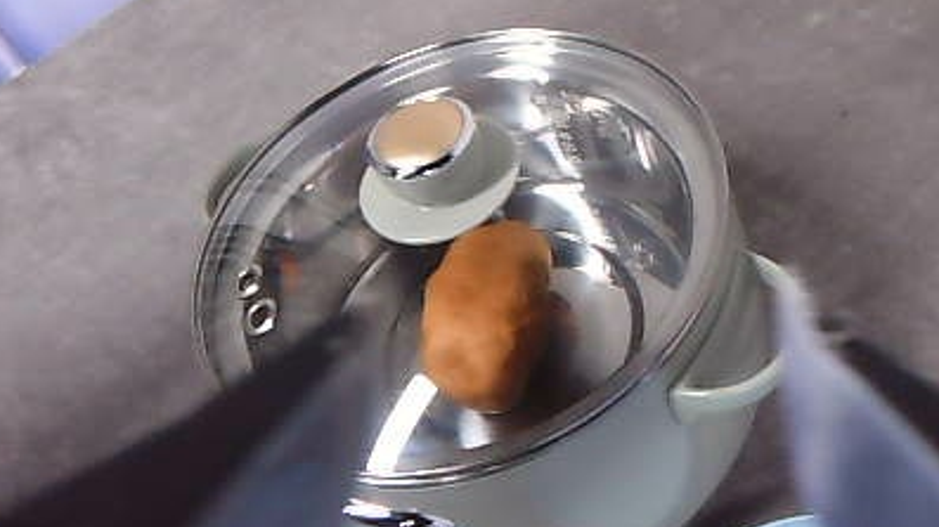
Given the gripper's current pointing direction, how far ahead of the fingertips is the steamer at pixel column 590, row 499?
217 mm.
